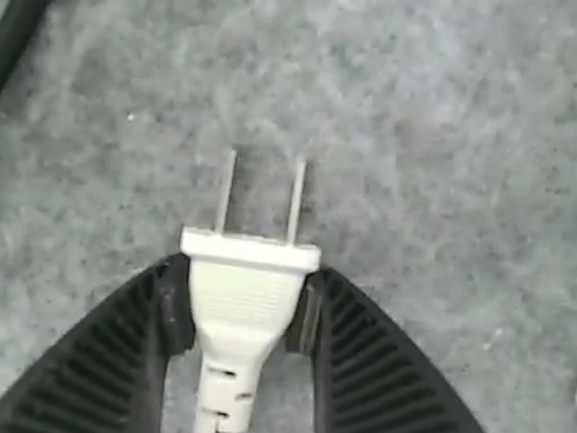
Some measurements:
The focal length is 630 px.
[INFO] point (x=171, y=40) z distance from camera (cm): 10.0
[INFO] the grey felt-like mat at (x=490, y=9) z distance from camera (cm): 10.2
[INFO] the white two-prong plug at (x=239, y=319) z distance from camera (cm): 11.3
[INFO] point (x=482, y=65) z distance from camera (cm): 10.5
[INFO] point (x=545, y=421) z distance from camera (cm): 13.0
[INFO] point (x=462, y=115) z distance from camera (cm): 10.8
